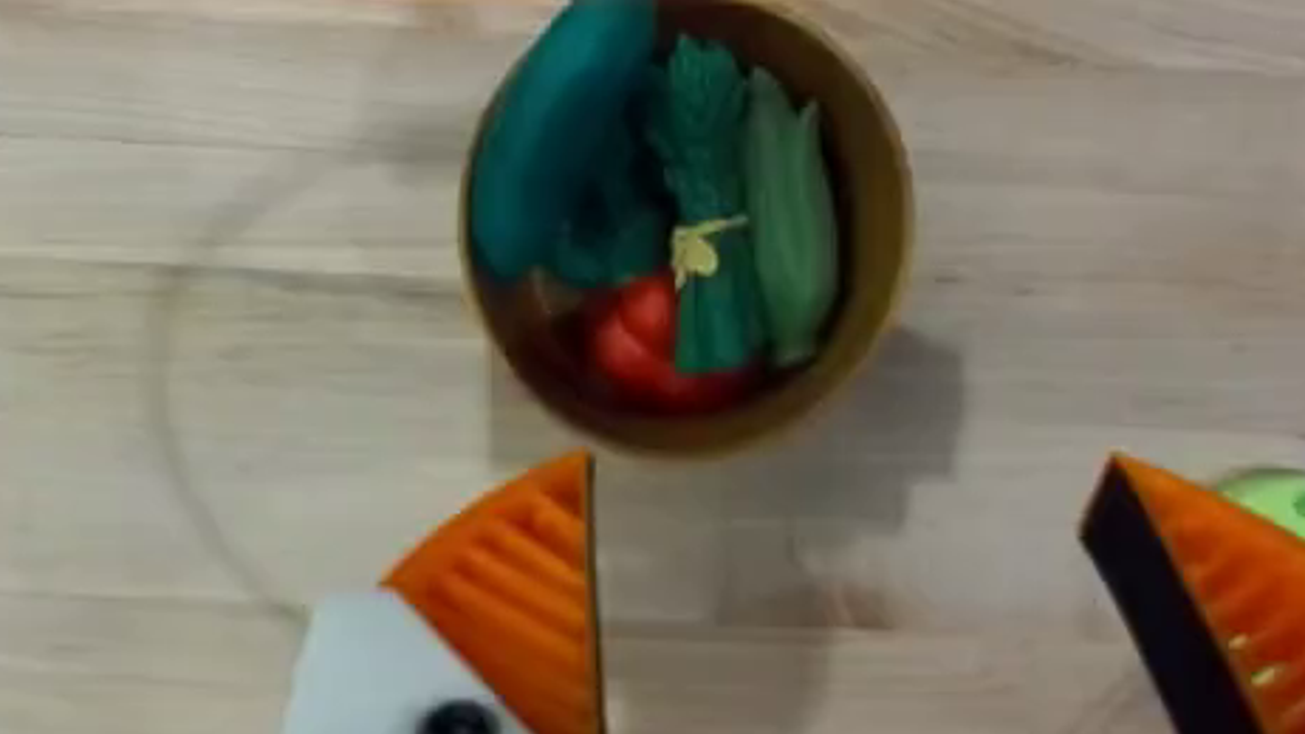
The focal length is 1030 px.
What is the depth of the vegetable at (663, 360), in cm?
34.6
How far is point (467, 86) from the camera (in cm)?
41.2
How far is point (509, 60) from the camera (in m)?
0.41
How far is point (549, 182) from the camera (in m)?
0.30
